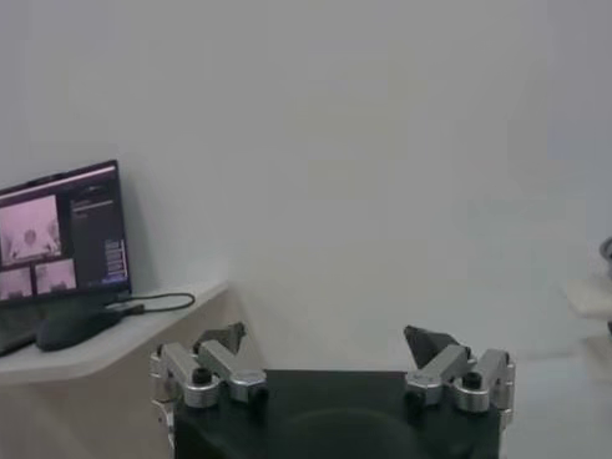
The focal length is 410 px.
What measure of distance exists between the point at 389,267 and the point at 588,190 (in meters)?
0.317

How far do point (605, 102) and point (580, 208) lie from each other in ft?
0.509

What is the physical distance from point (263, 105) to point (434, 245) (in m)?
0.376

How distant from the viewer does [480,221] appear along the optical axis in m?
0.641

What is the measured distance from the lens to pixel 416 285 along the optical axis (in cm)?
67.5

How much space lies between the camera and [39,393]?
0.894m

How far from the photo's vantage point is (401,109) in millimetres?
658

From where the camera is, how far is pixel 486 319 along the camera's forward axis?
650 mm

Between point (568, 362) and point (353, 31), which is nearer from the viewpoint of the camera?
point (568, 362)

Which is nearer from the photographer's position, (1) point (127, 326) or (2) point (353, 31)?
(1) point (127, 326)

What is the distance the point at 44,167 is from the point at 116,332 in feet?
1.673

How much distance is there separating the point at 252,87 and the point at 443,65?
320 millimetres

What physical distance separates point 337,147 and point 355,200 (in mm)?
93

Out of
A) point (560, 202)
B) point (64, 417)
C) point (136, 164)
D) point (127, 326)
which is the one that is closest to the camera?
point (127, 326)

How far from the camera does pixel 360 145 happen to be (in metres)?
0.680

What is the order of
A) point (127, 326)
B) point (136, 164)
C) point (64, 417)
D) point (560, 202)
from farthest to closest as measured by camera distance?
point (64, 417)
point (136, 164)
point (560, 202)
point (127, 326)

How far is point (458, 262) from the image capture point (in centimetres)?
65.5

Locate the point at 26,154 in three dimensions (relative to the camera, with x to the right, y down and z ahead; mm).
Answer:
(-586, -158, 860)

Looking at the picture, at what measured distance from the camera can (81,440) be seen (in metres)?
0.875

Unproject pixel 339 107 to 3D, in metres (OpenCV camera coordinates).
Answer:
(0.057, -0.202, 0.684)

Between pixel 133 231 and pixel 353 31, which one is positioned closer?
pixel 353 31

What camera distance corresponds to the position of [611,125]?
583mm

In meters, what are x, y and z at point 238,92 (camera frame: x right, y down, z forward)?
(-0.119, -0.241, 0.728)
